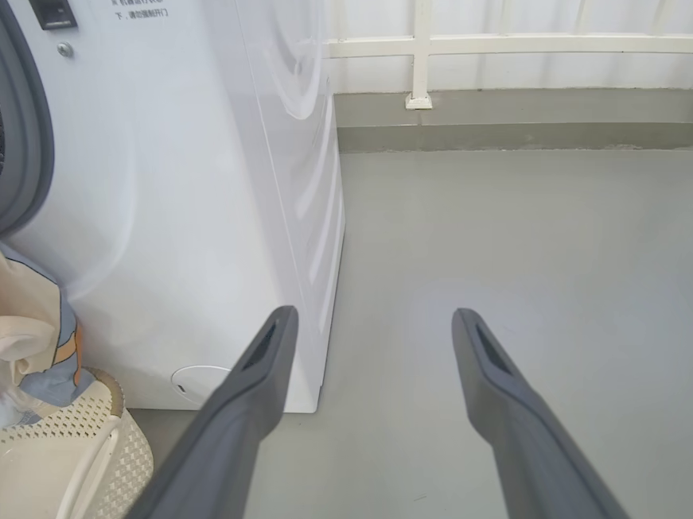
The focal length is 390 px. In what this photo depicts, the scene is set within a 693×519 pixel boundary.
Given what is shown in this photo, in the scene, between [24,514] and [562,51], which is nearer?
[24,514]

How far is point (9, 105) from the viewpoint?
25.6cm

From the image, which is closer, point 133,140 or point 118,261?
point 133,140

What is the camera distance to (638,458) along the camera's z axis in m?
0.42

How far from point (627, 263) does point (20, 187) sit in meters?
0.81

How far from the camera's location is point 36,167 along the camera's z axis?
0.950ft

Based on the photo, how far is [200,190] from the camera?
0.881ft

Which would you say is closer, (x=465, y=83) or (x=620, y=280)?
(x=620, y=280)

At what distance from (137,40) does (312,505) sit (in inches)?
18.04

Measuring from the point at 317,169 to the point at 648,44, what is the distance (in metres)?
0.93

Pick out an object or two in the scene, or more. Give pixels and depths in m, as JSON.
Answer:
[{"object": "machine", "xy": [188, 167], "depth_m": 0.257}, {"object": "white railing", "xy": [569, 48], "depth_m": 0.876}, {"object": "basket", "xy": [13, 470], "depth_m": 0.501}]

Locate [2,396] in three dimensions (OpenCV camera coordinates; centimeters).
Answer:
(-32.6, 13.1, 37.1)

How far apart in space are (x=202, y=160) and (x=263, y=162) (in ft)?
0.15

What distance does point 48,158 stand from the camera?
28.7 cm

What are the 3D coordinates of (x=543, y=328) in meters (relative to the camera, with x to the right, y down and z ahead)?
(0.296, 0.103, 0.564)

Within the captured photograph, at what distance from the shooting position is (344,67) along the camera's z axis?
3.347ft

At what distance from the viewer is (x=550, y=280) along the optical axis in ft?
2.07

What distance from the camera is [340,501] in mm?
433
